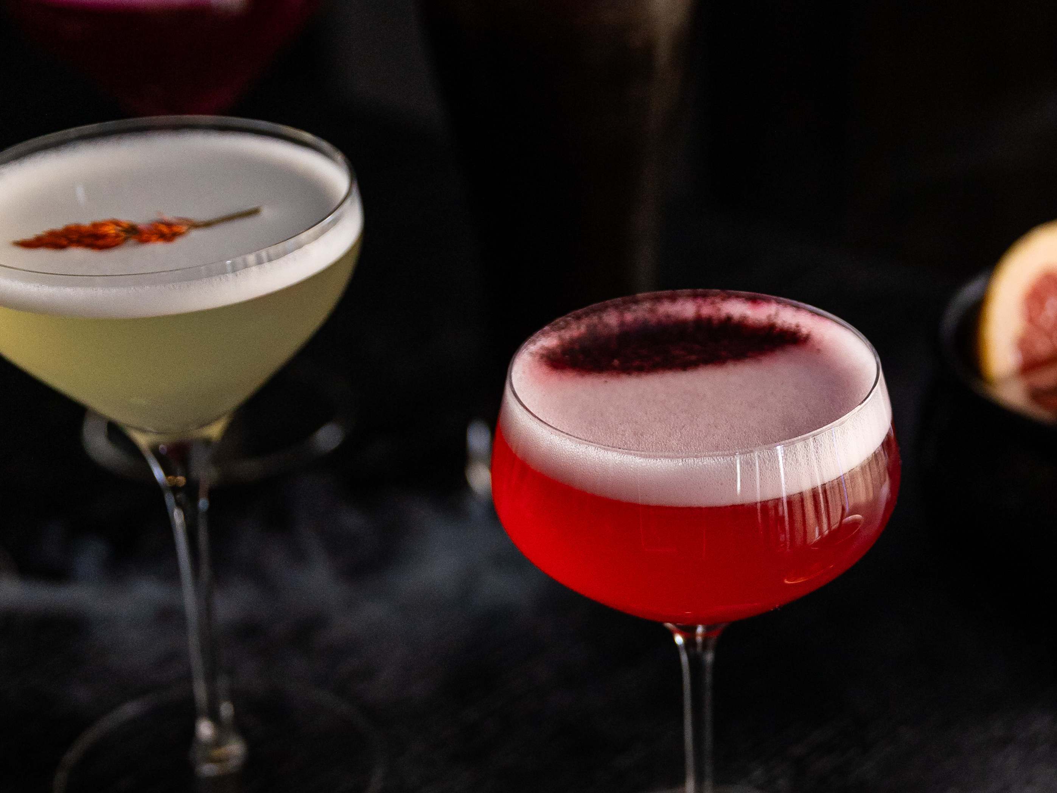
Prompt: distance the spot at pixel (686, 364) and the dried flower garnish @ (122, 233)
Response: 14.3 cm.

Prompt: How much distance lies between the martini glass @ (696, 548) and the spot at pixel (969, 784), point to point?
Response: 12.3 cm.

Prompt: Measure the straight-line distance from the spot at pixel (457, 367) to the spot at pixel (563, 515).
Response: 28.0 cm.

